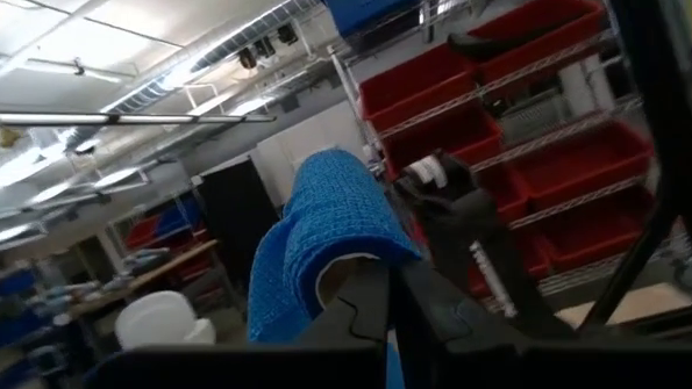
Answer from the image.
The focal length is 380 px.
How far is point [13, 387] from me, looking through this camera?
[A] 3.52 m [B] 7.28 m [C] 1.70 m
A
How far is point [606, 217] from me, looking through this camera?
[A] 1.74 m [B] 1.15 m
A
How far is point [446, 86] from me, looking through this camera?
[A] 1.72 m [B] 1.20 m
A
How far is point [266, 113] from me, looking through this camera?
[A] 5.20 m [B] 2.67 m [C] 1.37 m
A
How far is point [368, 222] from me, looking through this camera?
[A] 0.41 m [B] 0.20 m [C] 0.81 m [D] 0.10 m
D
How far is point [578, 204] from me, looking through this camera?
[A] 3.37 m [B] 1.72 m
B
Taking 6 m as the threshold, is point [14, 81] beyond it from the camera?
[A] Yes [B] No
B
